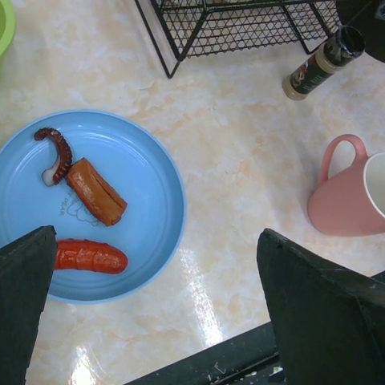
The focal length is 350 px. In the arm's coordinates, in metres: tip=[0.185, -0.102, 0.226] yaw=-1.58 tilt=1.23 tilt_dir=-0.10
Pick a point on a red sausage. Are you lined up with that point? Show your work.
Red sausage: pixel (91, 257)
Spot straight below the gripper: (99, 282)
Offset right in the picture ≈ -0.011 m
Offset up in the picture ≈ 0.021 m
Picture right, in the arm's axes = (cos(yaw), sin(yaw)) = (cos(-1.58), sin(-1.58)) = (-0.009, -1.000)
Picture up, in the arm's axes = (-sin(yaw), cos(yaw)) = (1.000, -0.009)
Move = offset right × picture right + offset up × picture up = -0.011 × (-0.009, -1.000) + 0.021 × (1.000, -0.009) = (0.021, 0.011) m
Target = tip + move = (0.185, -0.102) + (0.021, 0.011) = (0.206, -0.091) m
Distance to move = √(0.021² + 0.011²) = 0.024 m
Lined up (within 0.02 m)? 0.024 ≥ 0.02, so no
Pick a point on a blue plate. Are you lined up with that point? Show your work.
Blue plate: pixel (144, 168)
Spot straight below the gripper: (99, 282)
Offset right in the picture ≈ 0.044 m
Offset up in the picture ≈ 0.125 m
Picture right, in the arm's axes = (cos(yaw), sin(yaw)) = (cos(-1.58), sin(-1.58)) = (-0.009, -1.000)
Picture up, in the arm's axes = (-sin(yaw), cos(yaw)) = (1.000, -0.009)
Move = offset right × picture right + offset up × picture up = 0.044 × (-0.009, -1.000) + 0.125 × (1.000, -0.009) = (0.125, -0.045) m
Target = tip + move = (0.185, -0.102) + (0.125, -0.045) = (0.310, -0.147) m
Distance to move = √(0.125² + (-0.045)²) = 0.133 m
Lined up (within 0.02 m)? 0.133 ≥ 0.02, so no
